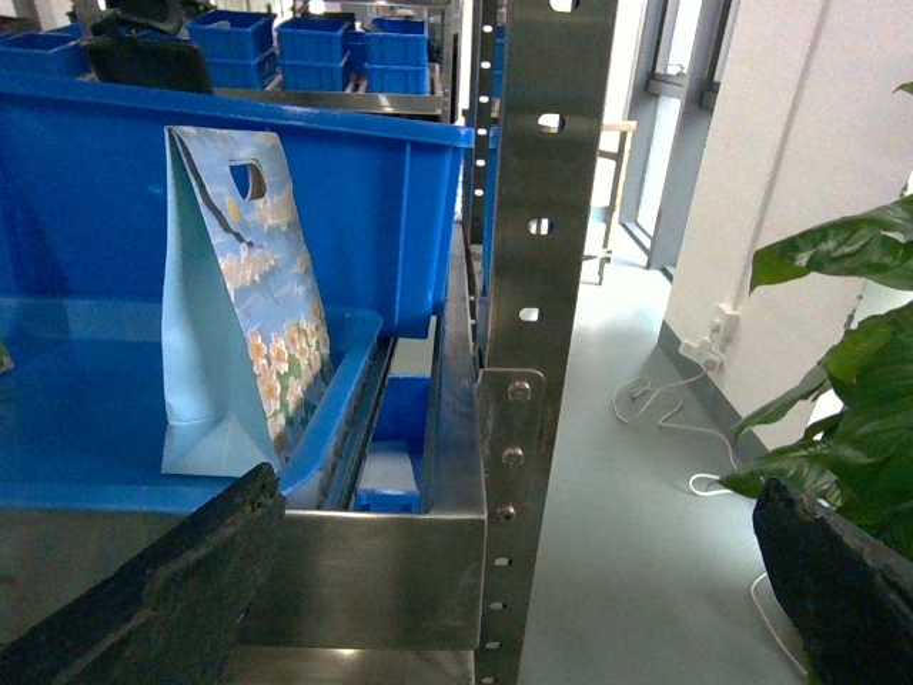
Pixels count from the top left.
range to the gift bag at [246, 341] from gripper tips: 18 centimeters
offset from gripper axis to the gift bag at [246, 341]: left: 11 centimeters, down: 5 centimeters
